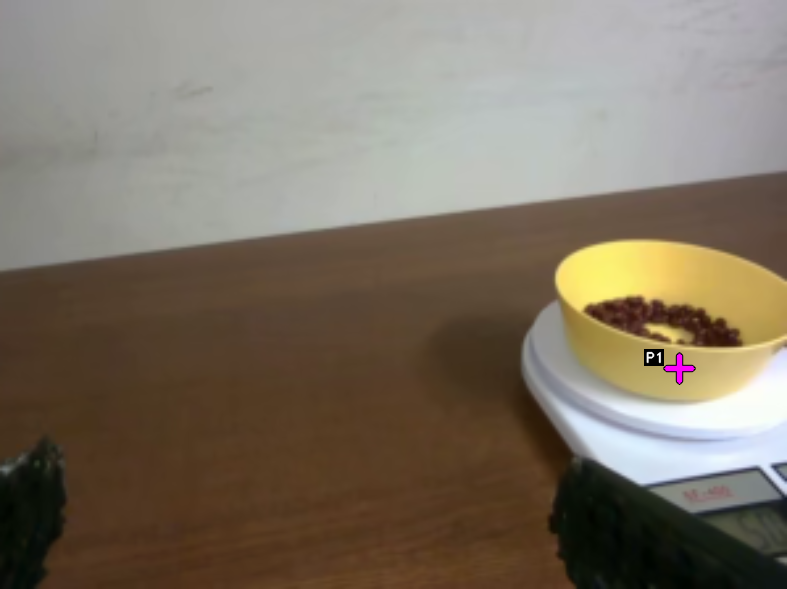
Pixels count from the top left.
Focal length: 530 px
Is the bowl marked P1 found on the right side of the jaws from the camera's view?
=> yes
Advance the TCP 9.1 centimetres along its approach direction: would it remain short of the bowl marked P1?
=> yes
